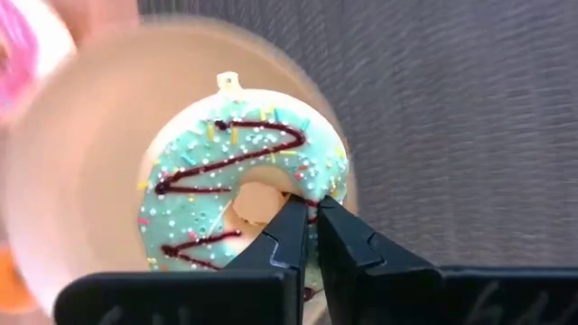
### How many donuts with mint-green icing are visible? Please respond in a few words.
One donut

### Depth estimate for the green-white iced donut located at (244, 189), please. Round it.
Approx. 4 inches.

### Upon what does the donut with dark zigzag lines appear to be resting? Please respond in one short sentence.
The donut is resting on a round, beige-pink plate.

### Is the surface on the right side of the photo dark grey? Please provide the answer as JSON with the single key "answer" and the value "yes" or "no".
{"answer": "yes"}

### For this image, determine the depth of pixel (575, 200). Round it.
Approx. 7 inches.

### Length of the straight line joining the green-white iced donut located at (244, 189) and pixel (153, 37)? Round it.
Approx. 5 inches.

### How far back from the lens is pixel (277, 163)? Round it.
Approx. 4 inches.

